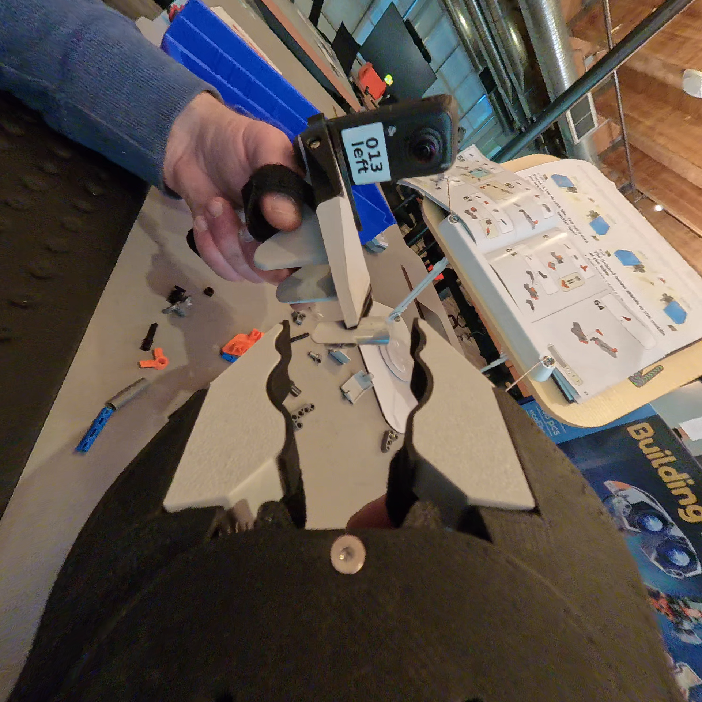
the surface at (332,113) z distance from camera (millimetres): 1300
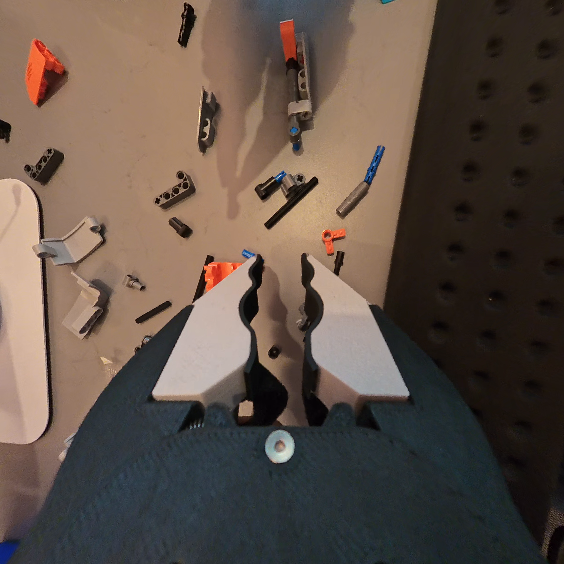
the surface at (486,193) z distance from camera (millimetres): 125
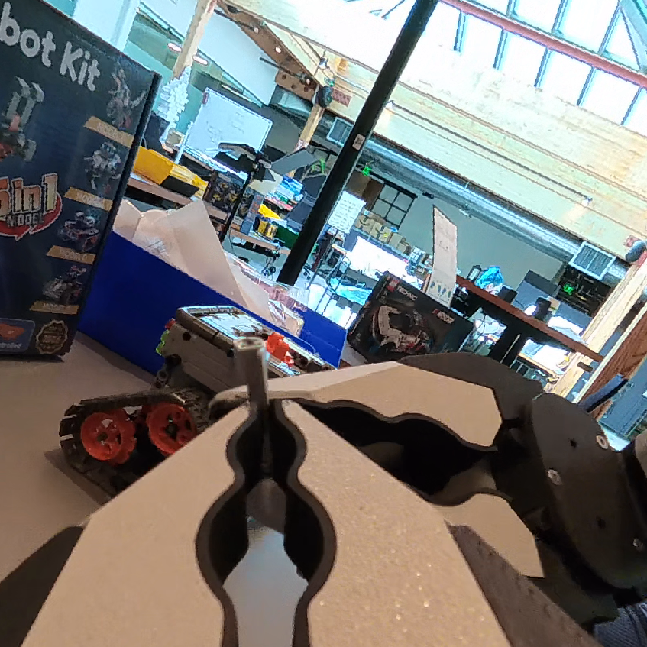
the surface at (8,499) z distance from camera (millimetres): 300
